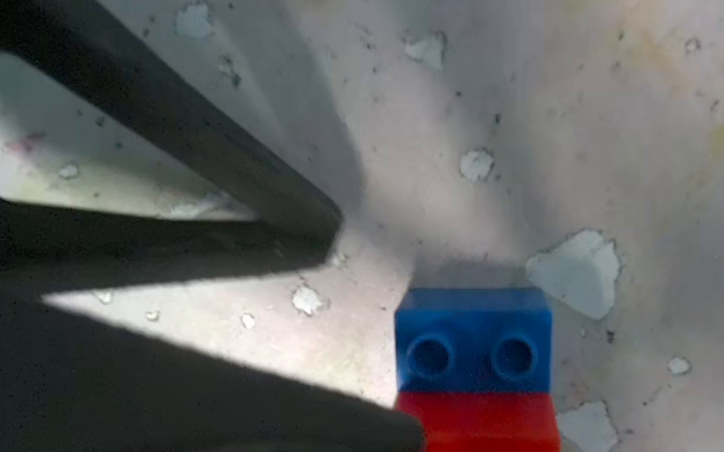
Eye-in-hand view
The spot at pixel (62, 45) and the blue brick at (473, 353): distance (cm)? about 8.3 centimetres
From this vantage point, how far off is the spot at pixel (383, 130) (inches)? about 5.3 inches
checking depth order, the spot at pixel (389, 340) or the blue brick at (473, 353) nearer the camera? the blue brick at (473, 353)
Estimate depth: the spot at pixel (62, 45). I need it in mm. about 104 millimetres
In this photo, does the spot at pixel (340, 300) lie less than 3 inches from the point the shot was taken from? no
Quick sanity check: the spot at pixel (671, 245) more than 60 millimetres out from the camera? yes
